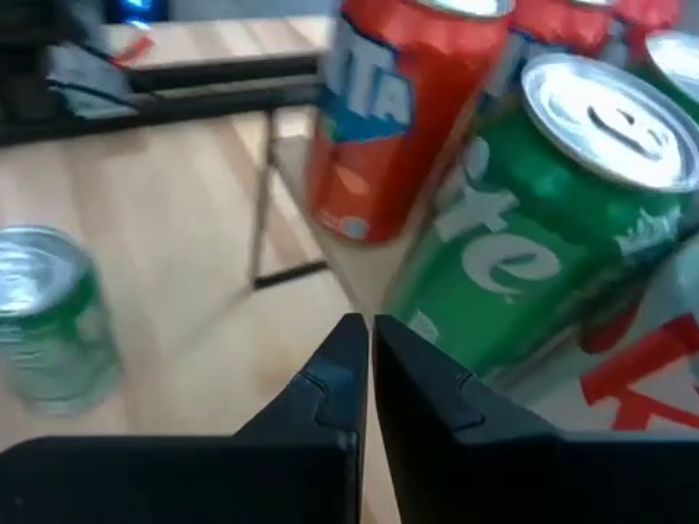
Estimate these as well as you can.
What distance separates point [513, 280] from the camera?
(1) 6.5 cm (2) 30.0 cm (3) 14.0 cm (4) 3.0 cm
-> 3
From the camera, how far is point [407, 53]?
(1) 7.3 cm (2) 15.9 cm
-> 2
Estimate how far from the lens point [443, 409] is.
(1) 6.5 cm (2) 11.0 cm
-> 1
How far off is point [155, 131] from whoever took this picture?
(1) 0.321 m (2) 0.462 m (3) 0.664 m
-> 2
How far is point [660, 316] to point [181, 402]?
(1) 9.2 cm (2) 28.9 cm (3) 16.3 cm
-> 2
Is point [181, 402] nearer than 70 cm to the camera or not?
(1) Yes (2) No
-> 1
